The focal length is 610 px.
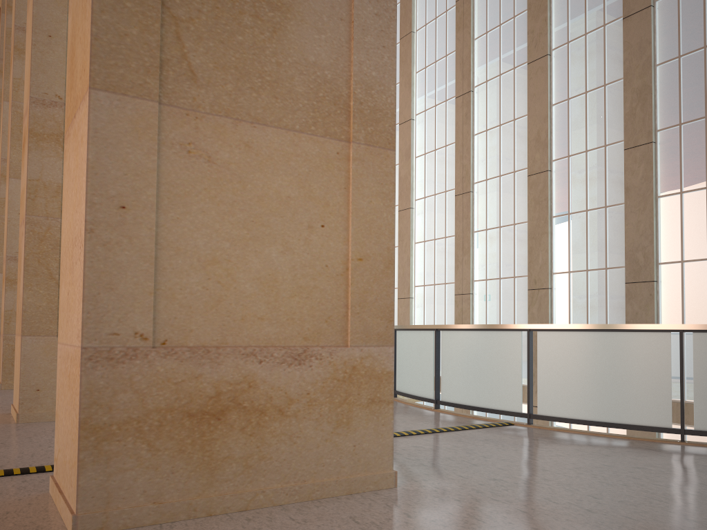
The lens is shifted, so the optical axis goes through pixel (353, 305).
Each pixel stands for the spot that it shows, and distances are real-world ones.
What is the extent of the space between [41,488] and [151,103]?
3.93 metres

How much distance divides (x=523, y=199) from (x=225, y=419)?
51.5ft

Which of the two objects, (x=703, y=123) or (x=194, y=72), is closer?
(x=194, y=72)

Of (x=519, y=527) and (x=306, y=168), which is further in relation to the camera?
(x=306, y=168)

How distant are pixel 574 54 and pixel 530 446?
44.1 feet

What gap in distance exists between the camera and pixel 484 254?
20439 mm

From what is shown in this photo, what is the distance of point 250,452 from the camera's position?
5.50m

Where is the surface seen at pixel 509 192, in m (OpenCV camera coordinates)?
(4.99, -3.59, 19.57)

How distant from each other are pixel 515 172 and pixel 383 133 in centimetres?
1404

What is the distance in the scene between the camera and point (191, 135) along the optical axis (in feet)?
17.5

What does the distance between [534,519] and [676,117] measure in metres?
13.3

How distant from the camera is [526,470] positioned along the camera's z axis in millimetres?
7161

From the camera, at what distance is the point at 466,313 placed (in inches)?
821

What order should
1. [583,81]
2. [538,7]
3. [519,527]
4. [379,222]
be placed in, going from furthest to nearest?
[538,7] > [583,81] > [379,222] > [519,527]

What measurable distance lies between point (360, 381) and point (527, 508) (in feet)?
6.42

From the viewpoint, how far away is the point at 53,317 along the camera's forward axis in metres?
10.6

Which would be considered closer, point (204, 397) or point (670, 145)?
point (204, 397)

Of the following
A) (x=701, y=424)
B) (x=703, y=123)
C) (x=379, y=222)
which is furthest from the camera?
(x=703, y=123)

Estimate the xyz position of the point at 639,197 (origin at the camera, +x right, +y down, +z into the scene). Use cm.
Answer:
(729, -275, 1556)

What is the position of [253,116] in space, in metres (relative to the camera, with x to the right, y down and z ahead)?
(-0.93, -1.75, 5.65)

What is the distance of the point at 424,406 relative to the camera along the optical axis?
1301cm

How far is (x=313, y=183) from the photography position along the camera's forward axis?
19.6 ft

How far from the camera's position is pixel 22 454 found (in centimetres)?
776
